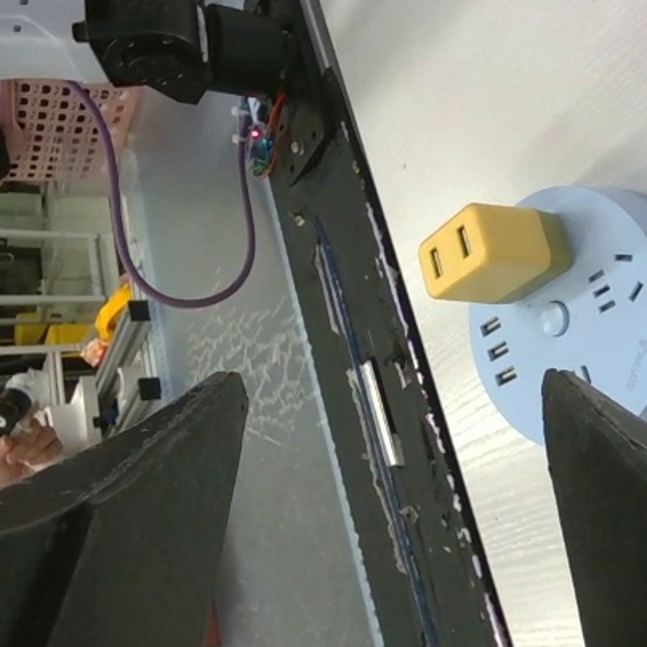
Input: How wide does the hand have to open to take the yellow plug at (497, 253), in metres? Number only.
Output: 0.058
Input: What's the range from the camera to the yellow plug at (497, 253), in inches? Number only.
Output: 9.9
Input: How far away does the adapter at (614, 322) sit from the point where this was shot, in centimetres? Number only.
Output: 25.8
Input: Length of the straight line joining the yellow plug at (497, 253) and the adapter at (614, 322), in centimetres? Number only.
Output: 5.2
